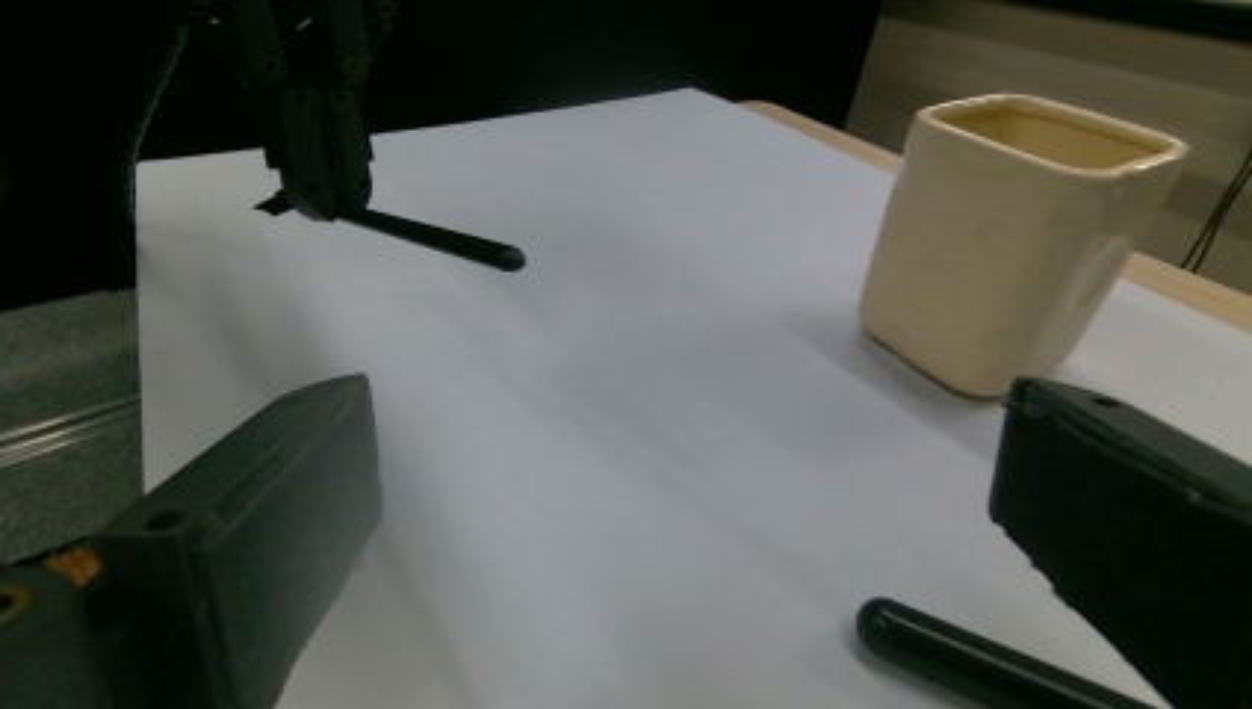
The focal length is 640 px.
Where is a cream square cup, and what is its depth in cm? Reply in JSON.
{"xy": [1020, 234], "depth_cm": 23.7}
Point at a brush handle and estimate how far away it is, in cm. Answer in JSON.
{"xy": [975, 657], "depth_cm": 17.8}
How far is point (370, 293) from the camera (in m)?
0.341
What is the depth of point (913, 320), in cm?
28.9
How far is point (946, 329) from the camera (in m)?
0.276
